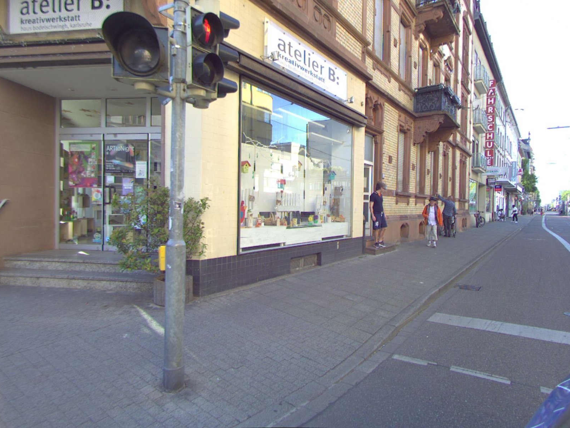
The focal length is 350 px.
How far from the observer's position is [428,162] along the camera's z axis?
15026 mm

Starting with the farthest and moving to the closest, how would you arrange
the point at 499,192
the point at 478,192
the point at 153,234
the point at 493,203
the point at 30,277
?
the point at 499,192
the point at 493,203
the point at 478,192
the point at 30,277
the point at 153,234

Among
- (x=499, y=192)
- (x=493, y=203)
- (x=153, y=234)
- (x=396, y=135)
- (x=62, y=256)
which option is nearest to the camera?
(x=153, y=234)

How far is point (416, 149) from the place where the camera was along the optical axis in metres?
13.5

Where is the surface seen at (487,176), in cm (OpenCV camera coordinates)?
(1704, -300, 2967)

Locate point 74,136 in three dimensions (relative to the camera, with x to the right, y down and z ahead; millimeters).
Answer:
(-3976, -1404, 6654)

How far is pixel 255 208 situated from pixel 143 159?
2.23 meters

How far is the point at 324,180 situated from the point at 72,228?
644 centimetres

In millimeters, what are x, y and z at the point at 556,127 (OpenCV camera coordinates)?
(23843, -7320, 30927)

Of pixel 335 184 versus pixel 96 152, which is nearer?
pixel 96 152

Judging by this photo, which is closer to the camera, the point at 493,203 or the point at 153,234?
the point at 153,234

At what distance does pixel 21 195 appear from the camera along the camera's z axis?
5.99m

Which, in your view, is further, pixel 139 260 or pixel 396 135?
pixel 396 135

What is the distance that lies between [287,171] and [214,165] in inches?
109

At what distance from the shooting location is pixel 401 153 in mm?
12746

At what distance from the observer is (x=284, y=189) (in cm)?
758

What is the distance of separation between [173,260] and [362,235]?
5.74m

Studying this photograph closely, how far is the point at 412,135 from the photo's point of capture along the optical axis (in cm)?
1300

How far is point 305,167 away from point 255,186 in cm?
180

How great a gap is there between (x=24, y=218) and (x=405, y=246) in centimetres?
978

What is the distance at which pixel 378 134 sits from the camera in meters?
10.7

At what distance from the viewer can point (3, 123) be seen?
563 centimetres

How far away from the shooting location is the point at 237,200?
6255 mm
